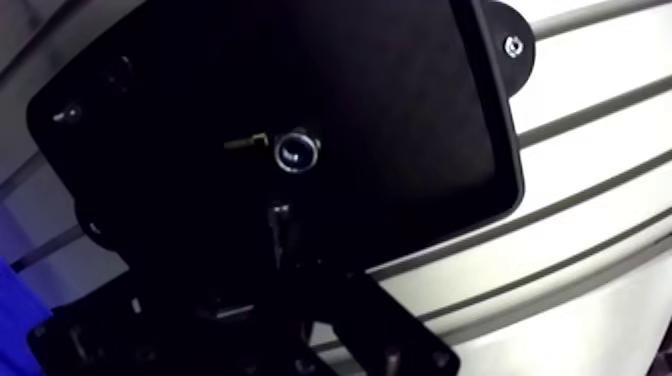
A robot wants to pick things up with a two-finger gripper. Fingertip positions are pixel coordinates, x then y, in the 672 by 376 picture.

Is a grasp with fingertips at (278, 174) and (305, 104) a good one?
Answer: Yes

